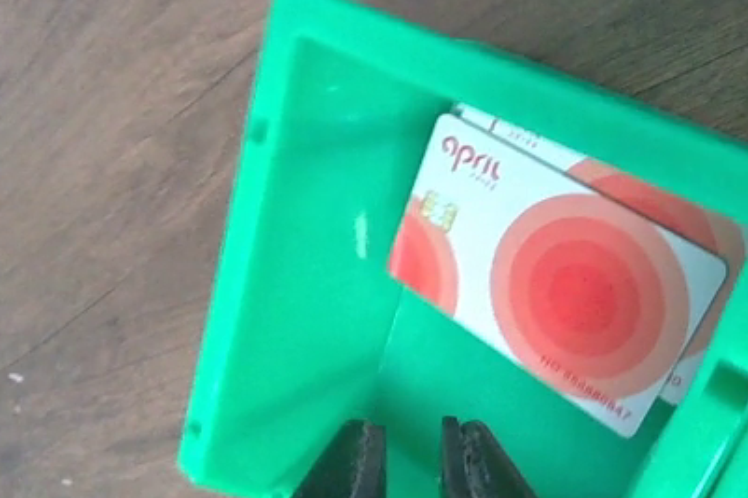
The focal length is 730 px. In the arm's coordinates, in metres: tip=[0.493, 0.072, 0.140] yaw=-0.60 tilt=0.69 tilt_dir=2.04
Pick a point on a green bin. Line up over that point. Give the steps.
Green bin: pixel (319, 342)
Spot straight below the gripper: (657, 300)
Gap right in the image ≈ -0.097 m
Gap up in the image ≈ -0.025 m
Image right, in the arm's axes = (cos(yaw), sin(yaw)) = (cos(-0.60), sin(-0.60)) = (0.825, -0.565)
Image up, in the arm's axes = (-sin(yaw), cos(yaw)) = (0.565, 0.825)
Move = gap right × image right + gap up × image up = -0.097 × (0.825, -0.565) + (-0.025) × (0.565, 0.825) = (-0.094, 0.034) m
Target = tip + move = (0.493, 0.072) + (-0.094, 0.034) = (0.399, 0.106) m
Length of the move = √((-0.094)² + 0.034²) = 0.100 m
Already lined up (within 0.02 m)? 0.100 ≥ 0.02, so no
